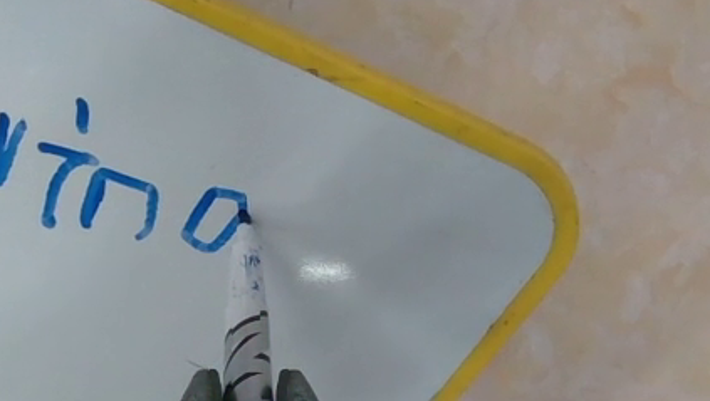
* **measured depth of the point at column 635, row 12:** 40.4 cm
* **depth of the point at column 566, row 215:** 18.9 cm
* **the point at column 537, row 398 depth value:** 37.9 cm
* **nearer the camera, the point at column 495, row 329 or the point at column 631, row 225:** the point at column 495, row 329
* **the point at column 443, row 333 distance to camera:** 21.1 cm
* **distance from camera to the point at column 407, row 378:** 22.1 cm
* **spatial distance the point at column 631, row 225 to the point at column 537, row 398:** 10.2 cm
